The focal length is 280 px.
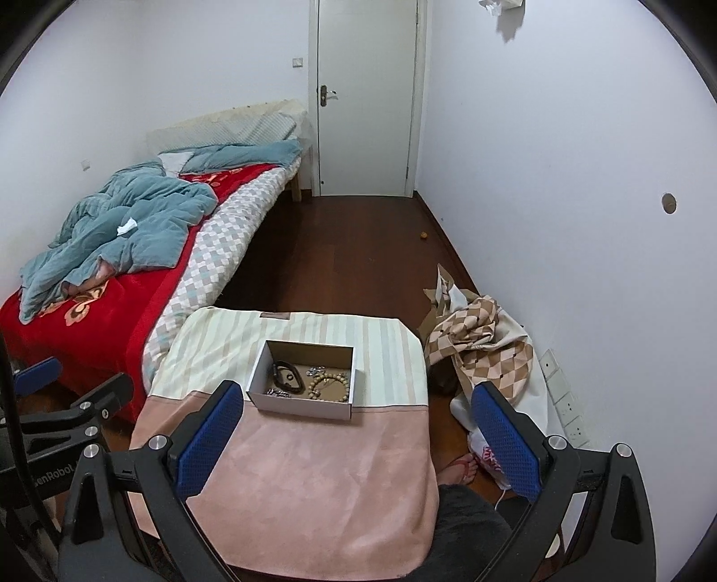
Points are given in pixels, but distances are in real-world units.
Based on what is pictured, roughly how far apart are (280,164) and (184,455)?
187.3cm

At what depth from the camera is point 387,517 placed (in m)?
0.336

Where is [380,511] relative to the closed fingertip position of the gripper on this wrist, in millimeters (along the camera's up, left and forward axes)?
(-290, -37, 216)

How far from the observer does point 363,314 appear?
4.285 feet

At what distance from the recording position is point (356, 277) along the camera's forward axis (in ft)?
4.954

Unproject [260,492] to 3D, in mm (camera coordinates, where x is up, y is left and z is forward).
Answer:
(-310, 159, 356)

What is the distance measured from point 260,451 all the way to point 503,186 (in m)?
1.239

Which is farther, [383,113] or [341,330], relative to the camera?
[383,113]

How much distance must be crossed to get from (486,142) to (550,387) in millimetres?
1098

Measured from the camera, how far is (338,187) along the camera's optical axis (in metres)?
2.367

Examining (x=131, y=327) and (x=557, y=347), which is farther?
(x=557, y=347)

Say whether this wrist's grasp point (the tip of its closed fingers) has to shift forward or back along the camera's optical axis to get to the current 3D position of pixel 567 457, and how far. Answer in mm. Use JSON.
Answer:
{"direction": "back", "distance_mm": 73}

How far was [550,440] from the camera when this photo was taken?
6.6 centimetres

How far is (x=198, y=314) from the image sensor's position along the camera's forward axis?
64.2 cm

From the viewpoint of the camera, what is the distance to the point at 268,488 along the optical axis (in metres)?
0.364

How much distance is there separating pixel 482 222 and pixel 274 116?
1.746 metres

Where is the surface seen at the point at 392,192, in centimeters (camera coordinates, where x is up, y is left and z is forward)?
(103.9, -33.2, 241.9)

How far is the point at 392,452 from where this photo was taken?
0.424 meters

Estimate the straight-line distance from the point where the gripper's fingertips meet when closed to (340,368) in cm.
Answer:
43.2

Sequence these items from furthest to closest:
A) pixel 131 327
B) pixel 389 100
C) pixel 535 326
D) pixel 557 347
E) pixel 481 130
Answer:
pixel 389 100, pixel 481 130, pixel 535 326, pixel 557 347, pixel 131 327

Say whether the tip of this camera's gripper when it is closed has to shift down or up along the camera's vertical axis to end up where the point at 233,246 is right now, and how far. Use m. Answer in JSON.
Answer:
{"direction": "up", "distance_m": 0.245}

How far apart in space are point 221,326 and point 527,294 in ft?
3.314

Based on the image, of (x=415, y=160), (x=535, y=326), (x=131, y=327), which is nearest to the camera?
(x=131, y=327)

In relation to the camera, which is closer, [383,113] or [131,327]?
[131,327]

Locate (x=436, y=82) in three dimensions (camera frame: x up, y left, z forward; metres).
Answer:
(1.635, -0.585, 1.481)

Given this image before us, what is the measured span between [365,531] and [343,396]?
0.255 m

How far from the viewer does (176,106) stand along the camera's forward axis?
61.59 inches
